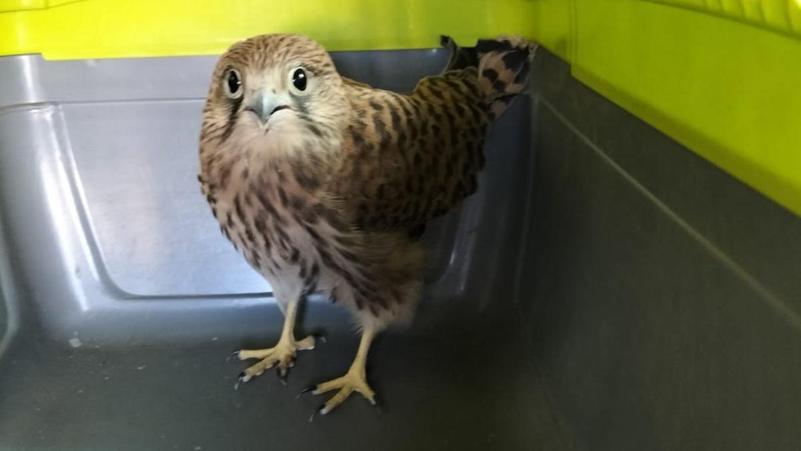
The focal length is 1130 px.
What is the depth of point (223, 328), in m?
0.56
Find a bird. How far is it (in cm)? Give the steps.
Pixel: (345, 178)
Edges: (239, 380), (441, 37)
Apparent size = √((441 - 239)² + (380 - 37)²) = 398 px
Actual size ≈ 17.0 cm
Depth = focal length · actual size / apparent size = 1130 · 17.0 / 398 = 48.3 cm
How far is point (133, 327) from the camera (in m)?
0.55
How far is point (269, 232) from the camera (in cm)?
47.6
